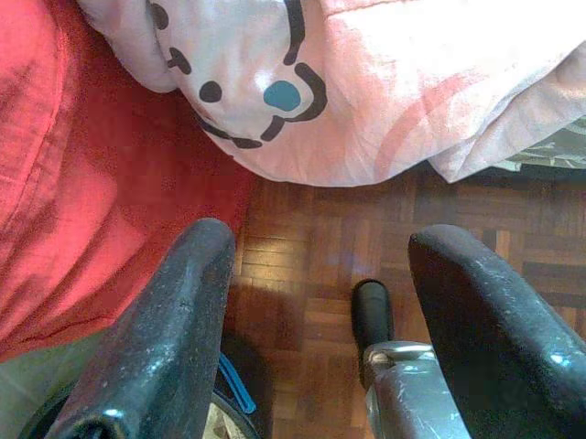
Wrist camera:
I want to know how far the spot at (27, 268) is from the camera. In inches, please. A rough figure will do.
Approx. 9 in
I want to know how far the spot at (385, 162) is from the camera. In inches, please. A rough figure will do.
Approx. 9 in
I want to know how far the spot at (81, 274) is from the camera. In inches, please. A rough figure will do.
Approx. 12 in
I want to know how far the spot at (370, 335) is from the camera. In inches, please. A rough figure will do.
Approx. 24 in
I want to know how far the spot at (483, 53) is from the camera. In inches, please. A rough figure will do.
Approx. 8 in
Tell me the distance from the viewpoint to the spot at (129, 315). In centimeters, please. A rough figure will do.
Approx. 6 cm
